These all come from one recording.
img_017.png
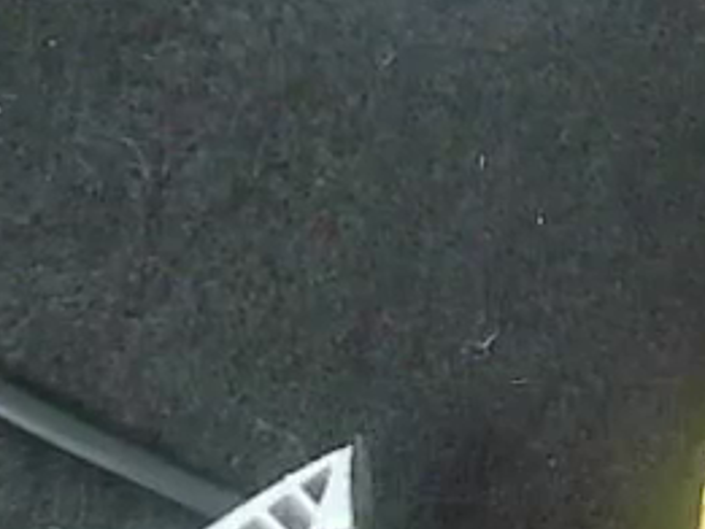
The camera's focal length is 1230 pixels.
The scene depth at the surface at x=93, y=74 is 0.16 metres.
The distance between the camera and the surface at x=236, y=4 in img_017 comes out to 0.16 metres.
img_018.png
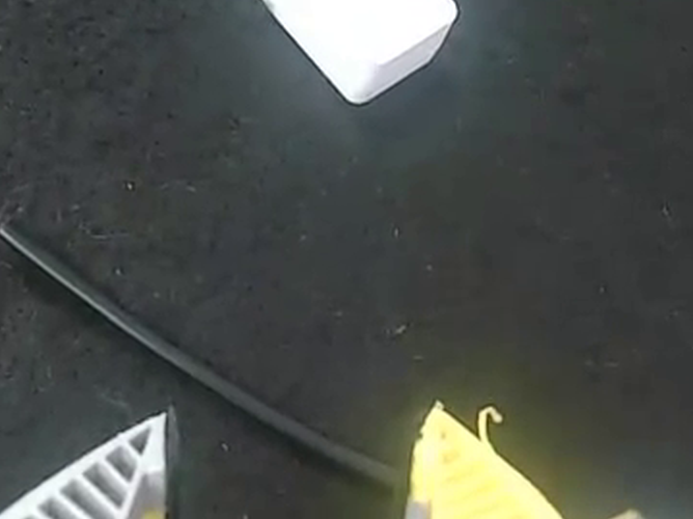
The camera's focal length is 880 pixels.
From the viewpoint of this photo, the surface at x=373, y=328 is 0.19 metres away.
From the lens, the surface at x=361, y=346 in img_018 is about 0.19 metres away.
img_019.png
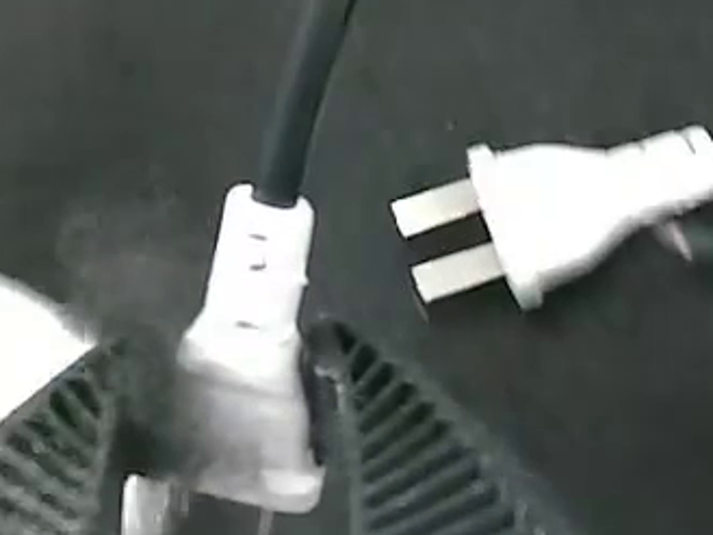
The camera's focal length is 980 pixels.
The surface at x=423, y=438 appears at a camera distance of 0.11 metres.
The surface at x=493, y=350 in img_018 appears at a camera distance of 0.20 metres.
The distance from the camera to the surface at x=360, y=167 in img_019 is 0.18 metres.
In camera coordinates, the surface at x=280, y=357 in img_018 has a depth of 0.18 metres.
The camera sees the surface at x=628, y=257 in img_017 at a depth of 0.16 metres.
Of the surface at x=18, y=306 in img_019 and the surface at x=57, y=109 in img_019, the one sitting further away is the surface at x=57, y=109 in img_019.
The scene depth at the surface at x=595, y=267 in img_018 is 0.21 metres.
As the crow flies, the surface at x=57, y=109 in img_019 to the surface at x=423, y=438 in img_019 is 0.12 metres.
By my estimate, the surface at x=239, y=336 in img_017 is 0.15 metres from the camera.
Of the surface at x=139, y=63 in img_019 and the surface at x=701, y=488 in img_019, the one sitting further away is the surface at x=139, y=63 in img_019.
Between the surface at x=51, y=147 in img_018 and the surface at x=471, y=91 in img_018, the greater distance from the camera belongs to the surface at x=471, y=91 in img_018.
